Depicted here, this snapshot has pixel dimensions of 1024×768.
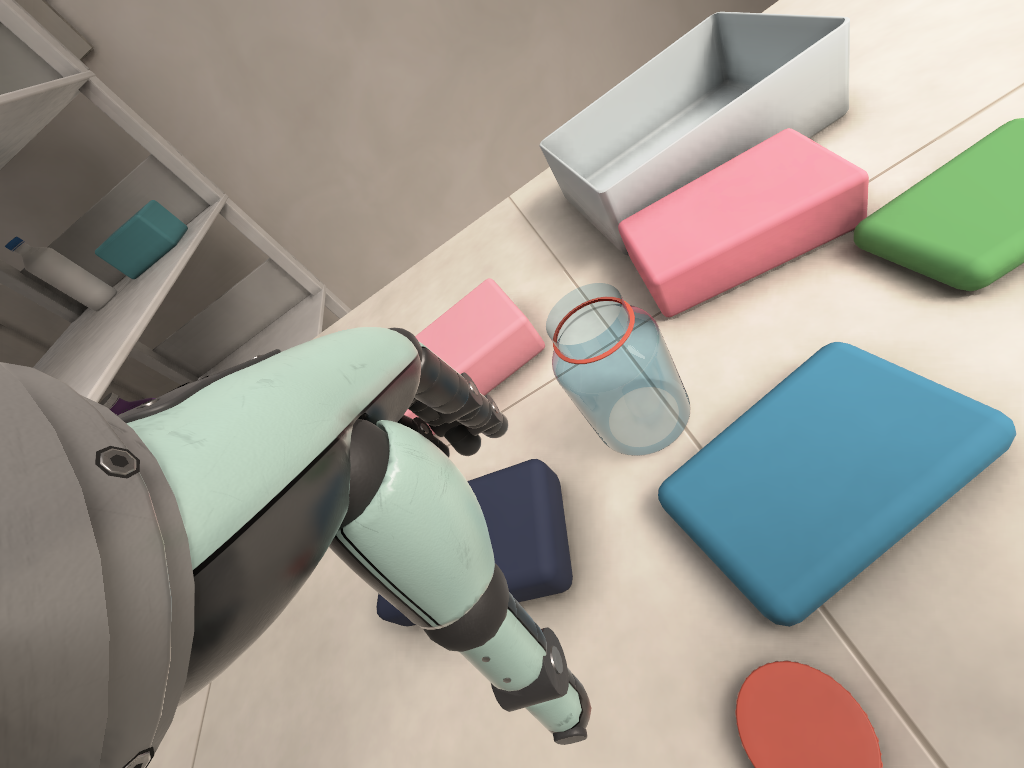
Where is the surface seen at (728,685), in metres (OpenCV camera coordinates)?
(0.137, 0.191, 0.281)

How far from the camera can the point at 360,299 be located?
2.42m

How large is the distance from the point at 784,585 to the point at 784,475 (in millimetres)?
72

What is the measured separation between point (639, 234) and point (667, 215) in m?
0.04

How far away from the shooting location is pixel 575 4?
1.83 meters

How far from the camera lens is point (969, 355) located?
31.7 cm

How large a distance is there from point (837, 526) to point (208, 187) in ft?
6.77

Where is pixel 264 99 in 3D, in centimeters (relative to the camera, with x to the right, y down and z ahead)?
(-98.9, -113.6, 177.1)

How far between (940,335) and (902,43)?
458mm

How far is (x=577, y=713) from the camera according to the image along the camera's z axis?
0.416 ft

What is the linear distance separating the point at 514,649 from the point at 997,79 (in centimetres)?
69.1

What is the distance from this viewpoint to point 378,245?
88.81 inches

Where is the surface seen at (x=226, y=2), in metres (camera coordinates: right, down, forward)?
(-1.013, -1.354, 1.573)

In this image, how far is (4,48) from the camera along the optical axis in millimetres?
1319

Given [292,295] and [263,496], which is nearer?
[263,496]

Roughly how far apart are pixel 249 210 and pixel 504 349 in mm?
2038

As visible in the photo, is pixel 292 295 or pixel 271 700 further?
pixel 292 295

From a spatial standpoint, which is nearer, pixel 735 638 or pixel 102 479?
pixel 102 479

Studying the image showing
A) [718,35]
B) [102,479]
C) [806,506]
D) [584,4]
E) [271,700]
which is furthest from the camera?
[584,4]

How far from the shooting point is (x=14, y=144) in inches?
54.04

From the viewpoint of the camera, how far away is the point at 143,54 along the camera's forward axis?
1603 mm

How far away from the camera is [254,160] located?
1892 millimetres

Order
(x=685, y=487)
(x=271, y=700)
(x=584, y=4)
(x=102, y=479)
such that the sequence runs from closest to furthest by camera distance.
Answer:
(x=102, y=479) → (x=685, y=487) → (x=271, y=700) → (x=584, y=4)
